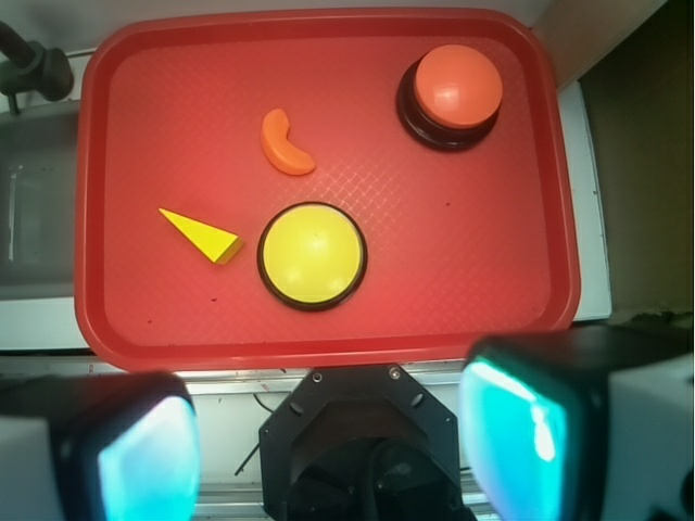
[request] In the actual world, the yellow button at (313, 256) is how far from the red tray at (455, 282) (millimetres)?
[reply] Approx. 122 millimetres.
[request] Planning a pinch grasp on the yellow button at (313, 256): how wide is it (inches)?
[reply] Approx. 3.1 inches.
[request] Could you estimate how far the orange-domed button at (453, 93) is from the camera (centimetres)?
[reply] Approx. 26.6 centimetres.
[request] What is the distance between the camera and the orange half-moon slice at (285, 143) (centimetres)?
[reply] Approx. 28.4 centimetres.
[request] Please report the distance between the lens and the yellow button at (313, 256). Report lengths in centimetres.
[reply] Approx. 25.9 centimetres.
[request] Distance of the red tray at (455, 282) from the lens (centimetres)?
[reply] Approx. 29.3 centimetres.
